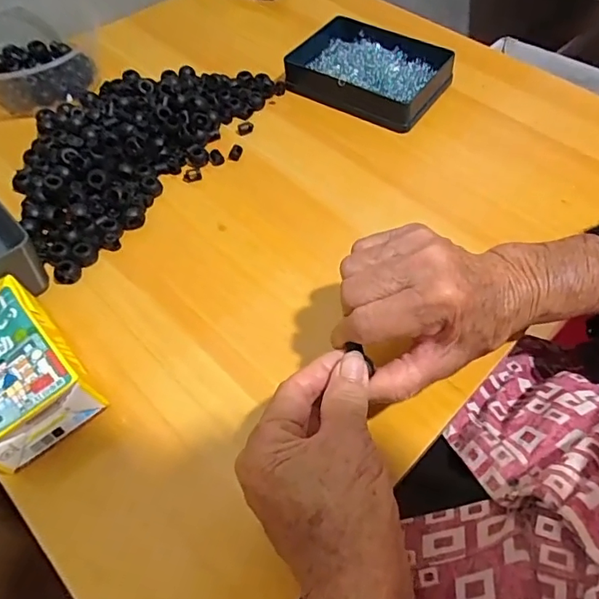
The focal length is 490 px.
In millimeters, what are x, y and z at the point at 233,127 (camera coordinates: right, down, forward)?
(-62, -168, 483)

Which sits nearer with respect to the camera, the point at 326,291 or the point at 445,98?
the point at 326,291

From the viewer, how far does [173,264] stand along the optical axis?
1.297 feet

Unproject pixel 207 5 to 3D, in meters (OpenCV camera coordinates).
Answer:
(-0.112, -0.369, 0.621)

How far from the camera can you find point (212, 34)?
588 millimetres

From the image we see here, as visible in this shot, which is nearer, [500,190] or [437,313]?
[437,313]

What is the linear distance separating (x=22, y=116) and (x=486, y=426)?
0.515 metres

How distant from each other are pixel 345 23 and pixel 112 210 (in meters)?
0.322

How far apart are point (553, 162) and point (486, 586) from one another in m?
0.358

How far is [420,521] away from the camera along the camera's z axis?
0.937ft

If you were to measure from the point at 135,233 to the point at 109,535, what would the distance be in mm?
223

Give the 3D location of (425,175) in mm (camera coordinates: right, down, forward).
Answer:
(114, -112, 429)

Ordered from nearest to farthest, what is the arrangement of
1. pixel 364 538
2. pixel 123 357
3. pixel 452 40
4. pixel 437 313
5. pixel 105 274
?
pixel 364 538 < pixel 437 313 < pixel 123 357 < pixel 105 274 < pixel 452 40

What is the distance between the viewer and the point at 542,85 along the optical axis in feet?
1.615

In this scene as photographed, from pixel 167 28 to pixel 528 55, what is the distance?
29.18 inches

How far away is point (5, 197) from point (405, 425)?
39.4 cm

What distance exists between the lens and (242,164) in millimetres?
455

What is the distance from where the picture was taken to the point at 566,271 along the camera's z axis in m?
0.288

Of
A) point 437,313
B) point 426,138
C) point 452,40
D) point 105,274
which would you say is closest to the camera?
point 437,313

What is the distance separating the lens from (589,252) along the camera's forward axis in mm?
297

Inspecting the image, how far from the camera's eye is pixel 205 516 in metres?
0.291

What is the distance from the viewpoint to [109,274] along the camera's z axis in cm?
39.6

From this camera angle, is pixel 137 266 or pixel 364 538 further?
pixel 137 266
